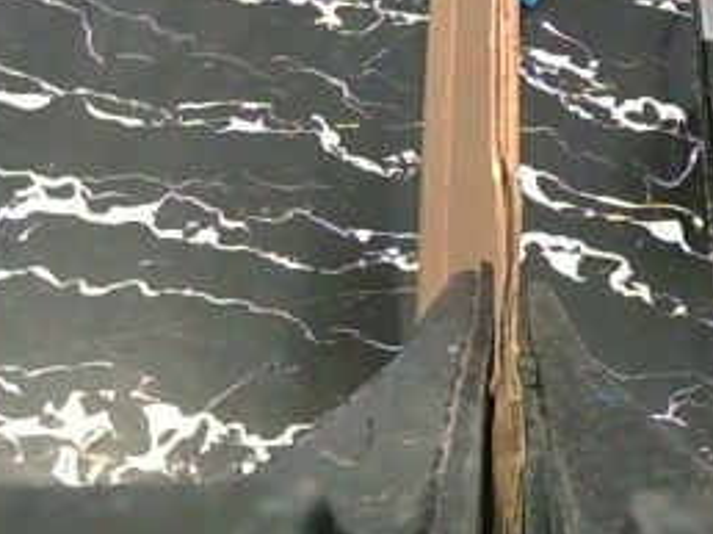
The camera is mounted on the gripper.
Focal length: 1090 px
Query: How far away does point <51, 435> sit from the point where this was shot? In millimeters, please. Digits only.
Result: 435
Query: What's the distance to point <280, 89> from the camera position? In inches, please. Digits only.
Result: 21.3
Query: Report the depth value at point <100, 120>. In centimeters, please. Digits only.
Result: 51.5
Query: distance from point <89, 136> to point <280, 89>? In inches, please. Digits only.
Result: 3.7
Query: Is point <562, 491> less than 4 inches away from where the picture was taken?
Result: Yes.
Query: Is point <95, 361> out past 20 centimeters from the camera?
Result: Yes.
